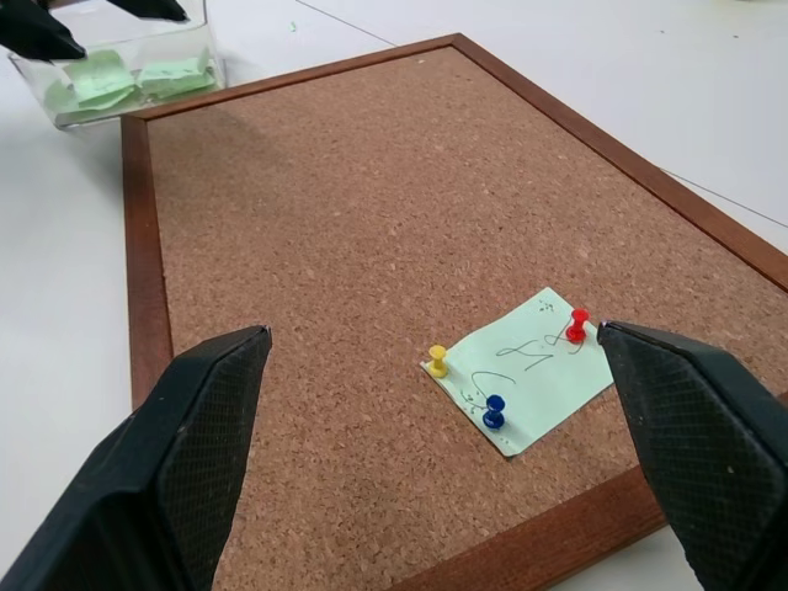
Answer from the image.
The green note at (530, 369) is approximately five centimetres in width.
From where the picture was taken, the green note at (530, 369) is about nineteen centimetres away.
